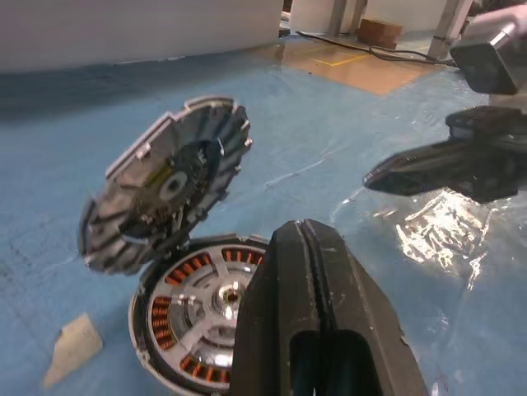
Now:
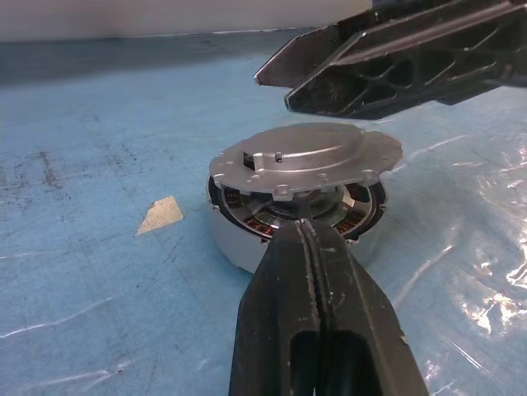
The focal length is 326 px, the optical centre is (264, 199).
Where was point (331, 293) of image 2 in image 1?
on the gripper
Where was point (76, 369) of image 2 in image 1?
out of view
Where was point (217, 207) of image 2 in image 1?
[146, 354]
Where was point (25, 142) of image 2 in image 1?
out of view
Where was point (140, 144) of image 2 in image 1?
[35, 239]
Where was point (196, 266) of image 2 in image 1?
out of view
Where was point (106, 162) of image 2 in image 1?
out of view
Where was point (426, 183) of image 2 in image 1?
[354, 241]
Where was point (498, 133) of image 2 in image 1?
hidden
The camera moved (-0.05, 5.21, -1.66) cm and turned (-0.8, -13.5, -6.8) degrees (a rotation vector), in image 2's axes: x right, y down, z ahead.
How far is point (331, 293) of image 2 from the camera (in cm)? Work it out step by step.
Match in image 1: it moves with the camera, so can't triangulate
Depth by eye ≈ 6.5 cm
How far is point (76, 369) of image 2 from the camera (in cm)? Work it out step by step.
Match in image 1: out of view, so can't triangulate
Depth by eye ≈ 12.1 cm
